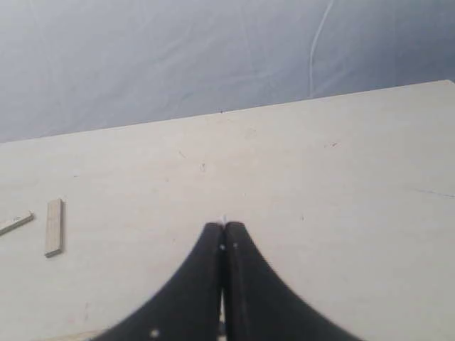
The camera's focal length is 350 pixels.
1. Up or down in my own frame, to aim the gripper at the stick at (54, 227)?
down
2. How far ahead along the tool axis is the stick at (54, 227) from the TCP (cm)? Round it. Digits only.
30
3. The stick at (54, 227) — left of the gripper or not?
Yes
